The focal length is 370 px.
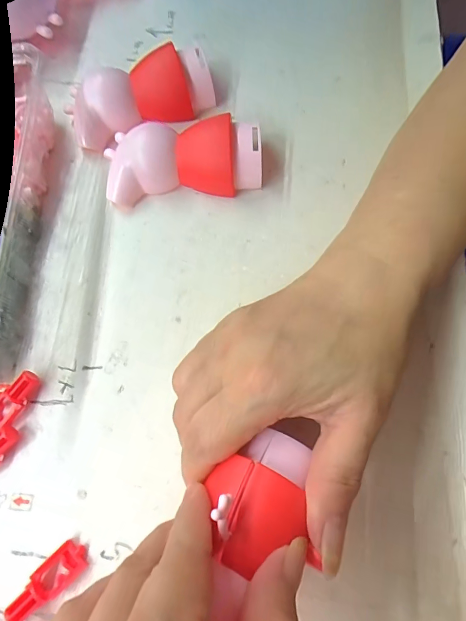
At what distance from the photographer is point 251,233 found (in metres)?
0.24

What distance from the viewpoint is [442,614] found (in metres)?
0.17

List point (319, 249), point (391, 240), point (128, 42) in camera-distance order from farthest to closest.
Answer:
point (128, 42), point (319, 249), point (391, 240)

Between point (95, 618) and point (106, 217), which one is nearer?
point (95, 618)

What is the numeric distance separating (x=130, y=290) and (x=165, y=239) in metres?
0.04

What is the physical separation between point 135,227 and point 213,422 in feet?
0.48

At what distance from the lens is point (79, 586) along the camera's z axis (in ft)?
0.60

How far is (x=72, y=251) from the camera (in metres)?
0.24

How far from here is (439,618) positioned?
173 mm

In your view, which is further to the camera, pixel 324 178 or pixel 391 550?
pixel 324 178

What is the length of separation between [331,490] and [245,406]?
1.77 inches

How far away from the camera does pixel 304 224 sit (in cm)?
24.3

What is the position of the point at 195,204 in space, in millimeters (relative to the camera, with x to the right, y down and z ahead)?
(-25, -71, 250)

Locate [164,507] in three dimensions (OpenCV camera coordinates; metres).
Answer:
(-0.035, 0.102, 0.194)

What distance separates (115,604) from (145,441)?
97 millimetres

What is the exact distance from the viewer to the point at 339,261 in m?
0.18

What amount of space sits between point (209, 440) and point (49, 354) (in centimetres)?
12.4

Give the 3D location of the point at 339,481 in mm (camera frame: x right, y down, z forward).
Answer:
(41, 65, 143)

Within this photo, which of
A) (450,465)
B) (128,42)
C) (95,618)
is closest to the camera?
(95,618)

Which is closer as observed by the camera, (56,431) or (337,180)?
(56,431)

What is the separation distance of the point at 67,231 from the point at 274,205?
0.14 meters

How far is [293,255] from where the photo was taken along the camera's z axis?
237 millimetres

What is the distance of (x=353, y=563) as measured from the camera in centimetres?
18.3
